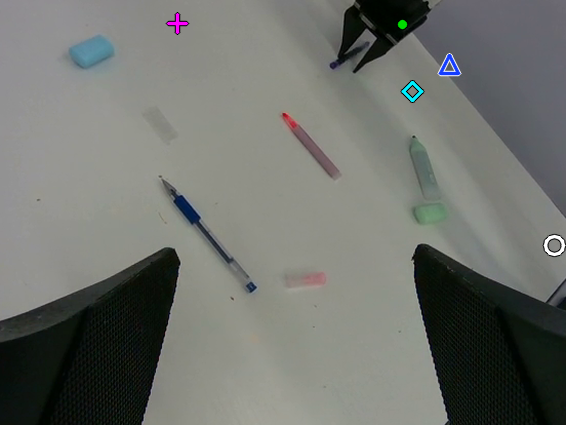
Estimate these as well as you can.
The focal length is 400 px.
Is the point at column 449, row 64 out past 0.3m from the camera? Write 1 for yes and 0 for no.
1
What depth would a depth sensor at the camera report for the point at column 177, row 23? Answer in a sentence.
The point at column 177, row 23 appears at a camera distance of 0.503m.
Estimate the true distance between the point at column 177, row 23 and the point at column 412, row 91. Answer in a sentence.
The distance of the point at column 177, row 23 from the point at column 412, row 91 is about 0.367m.
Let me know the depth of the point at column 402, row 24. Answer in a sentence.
The point at column 402, row 24 is at a depth of 0.509m.
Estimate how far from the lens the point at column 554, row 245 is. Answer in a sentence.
Along the camera's viewing axis, the point at column 554, row 245 is 0.585m out.
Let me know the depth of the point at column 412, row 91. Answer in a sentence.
As far as I can tell, the point at column 412, row 91 is 0.634m from the camera.
